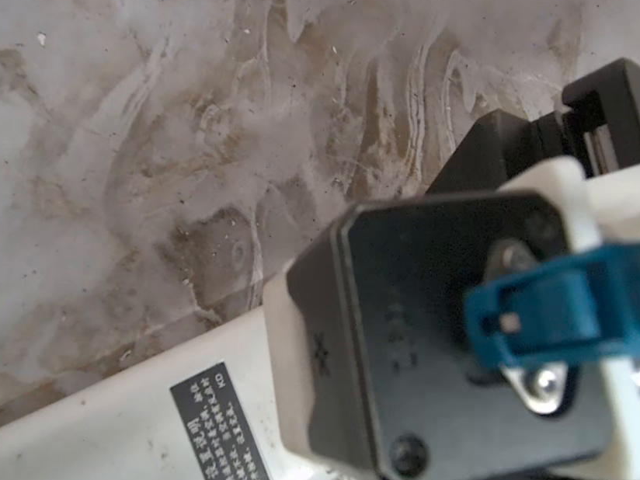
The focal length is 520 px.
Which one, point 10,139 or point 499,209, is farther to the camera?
point 10,139

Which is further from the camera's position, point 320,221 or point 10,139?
point 320,221

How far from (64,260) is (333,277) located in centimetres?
11.2

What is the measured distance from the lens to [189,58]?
190mm

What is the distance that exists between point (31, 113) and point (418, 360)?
0.472 feet

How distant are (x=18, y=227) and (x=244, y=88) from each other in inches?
3.71

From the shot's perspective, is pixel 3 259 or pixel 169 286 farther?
pixel 169 286

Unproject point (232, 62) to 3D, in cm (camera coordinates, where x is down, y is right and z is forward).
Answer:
(-6.3, -3.5, 20.0)

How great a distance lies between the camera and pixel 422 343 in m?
0.072

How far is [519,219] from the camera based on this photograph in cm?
8.2

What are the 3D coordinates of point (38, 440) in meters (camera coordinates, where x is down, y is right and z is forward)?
(0.047, -0.070, 0.122)

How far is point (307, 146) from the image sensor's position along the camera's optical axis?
0.680 feet

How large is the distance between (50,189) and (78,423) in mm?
68

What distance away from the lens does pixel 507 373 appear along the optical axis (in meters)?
0.075

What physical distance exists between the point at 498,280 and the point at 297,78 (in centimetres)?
15.6

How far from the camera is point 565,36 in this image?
1.044 ft

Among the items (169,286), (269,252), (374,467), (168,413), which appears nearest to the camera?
(374,467)

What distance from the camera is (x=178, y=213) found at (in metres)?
0.173

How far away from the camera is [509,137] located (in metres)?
0.142

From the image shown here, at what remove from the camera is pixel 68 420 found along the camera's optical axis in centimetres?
12.6

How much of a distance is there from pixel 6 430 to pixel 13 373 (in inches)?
0.86

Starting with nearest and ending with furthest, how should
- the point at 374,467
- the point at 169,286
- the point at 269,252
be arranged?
the point at 374,467, the point at 169,286, the point at 269,252

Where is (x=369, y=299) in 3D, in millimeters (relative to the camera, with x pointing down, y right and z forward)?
(8, 6, 70)
